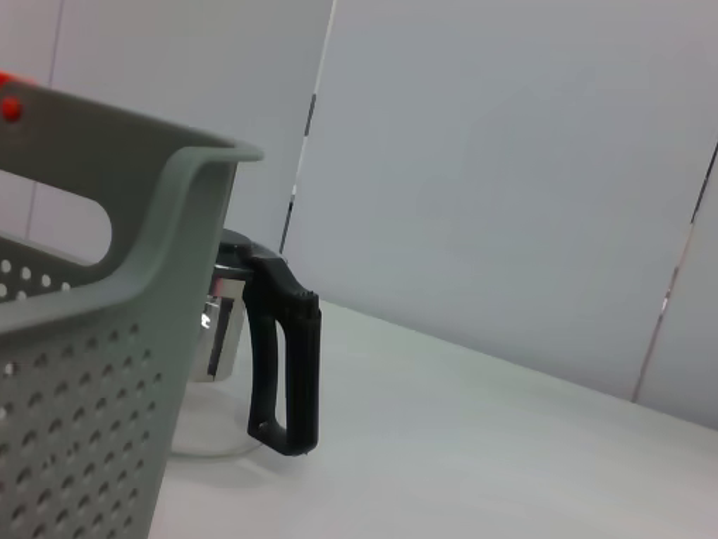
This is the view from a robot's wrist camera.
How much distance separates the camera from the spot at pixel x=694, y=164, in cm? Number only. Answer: 78.4
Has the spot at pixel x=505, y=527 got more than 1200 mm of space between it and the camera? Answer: no
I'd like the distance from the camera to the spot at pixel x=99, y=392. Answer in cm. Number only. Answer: 23.8
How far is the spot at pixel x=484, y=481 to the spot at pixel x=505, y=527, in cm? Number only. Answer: 5.5
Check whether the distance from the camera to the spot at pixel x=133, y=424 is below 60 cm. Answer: yes
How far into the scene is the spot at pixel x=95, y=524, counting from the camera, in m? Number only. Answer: 0.259
